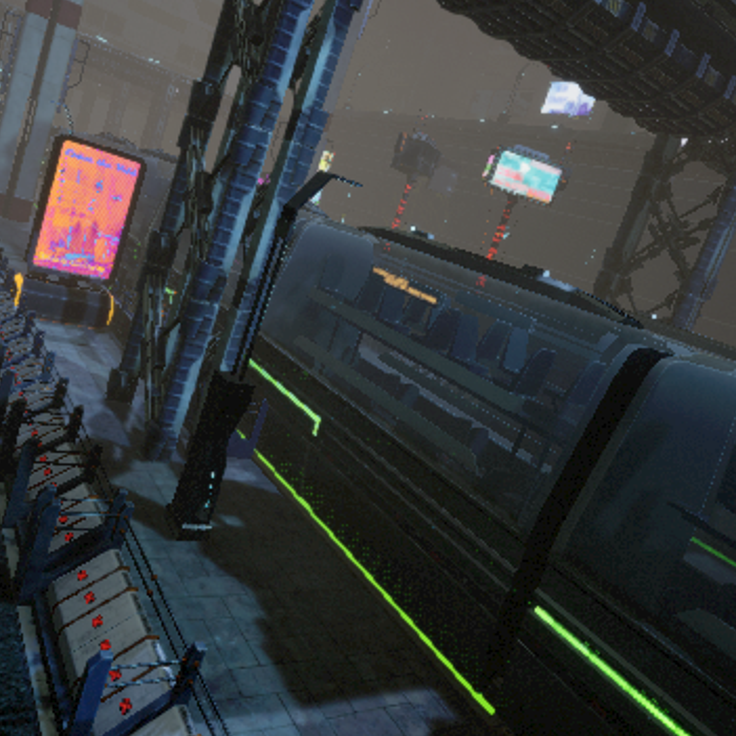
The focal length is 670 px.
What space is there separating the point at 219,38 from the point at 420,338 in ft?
22.4

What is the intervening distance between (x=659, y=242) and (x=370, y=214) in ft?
113

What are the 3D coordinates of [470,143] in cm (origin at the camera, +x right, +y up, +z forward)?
(680, 1549, 4581)

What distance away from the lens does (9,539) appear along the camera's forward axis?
8180 millimetres

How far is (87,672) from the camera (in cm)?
529

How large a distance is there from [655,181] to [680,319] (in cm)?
444

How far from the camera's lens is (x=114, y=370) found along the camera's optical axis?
44.2 feet

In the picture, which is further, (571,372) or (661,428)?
(571,372)

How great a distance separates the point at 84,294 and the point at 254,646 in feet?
41.3

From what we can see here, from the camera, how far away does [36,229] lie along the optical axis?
1640 cm

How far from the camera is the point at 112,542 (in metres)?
7.60

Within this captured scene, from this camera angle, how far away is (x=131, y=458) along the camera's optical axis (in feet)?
38.0

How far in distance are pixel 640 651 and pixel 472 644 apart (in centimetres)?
235

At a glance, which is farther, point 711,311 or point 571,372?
point 711,311

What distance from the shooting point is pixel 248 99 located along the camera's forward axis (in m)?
10.3

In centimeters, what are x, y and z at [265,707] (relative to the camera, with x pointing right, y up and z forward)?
(-114, -359, 736)

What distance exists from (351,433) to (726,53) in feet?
42.3

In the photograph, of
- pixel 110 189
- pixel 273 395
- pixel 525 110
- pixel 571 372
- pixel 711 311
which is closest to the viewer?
pixel 273 395

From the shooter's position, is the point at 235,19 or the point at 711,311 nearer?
the point at 235,19

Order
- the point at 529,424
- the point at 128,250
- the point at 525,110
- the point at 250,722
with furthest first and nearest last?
the point at 525,110
the point at 128,250
the point at 529,424
the point at 250,722

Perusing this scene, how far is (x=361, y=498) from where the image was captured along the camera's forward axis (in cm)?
1105

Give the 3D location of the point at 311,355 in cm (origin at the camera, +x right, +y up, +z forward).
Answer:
(-116, 29, 1300)

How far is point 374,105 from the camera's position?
77.6 meters
